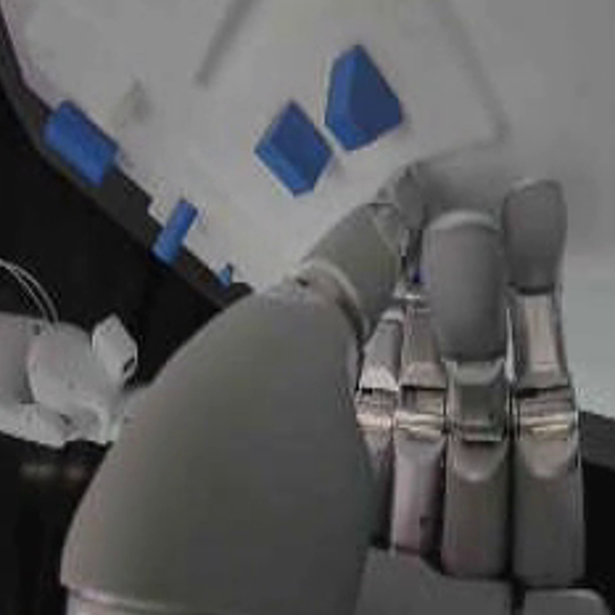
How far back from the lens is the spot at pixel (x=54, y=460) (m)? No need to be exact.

Somewhere near 0.90 m.

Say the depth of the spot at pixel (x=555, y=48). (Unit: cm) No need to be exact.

6 cm from the camera.

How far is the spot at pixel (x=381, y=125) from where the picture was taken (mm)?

Looks like 88 mm.

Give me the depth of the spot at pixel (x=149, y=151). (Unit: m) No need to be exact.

Approximately 0.24 m.

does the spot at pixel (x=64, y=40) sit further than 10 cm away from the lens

yep

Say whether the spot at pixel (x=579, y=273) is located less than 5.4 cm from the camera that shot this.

nope

